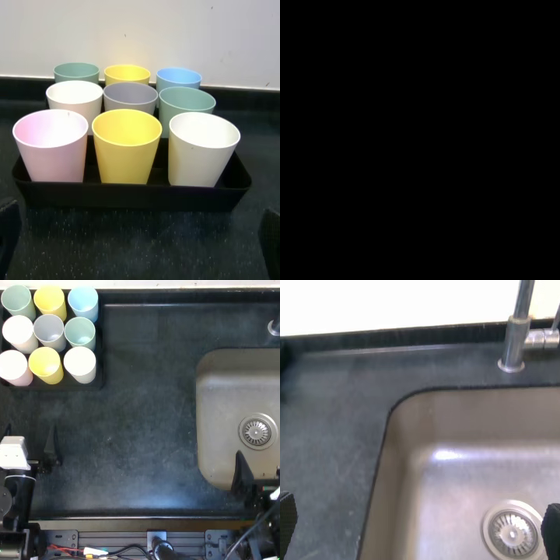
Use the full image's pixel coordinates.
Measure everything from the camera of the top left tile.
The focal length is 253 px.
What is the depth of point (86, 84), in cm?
38.0
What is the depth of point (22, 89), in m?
0.52
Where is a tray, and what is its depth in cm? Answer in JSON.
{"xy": [132, 191], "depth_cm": 27.6}
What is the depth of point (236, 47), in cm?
50.7
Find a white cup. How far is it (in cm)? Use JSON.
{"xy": [202, 148], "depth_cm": 25.9}
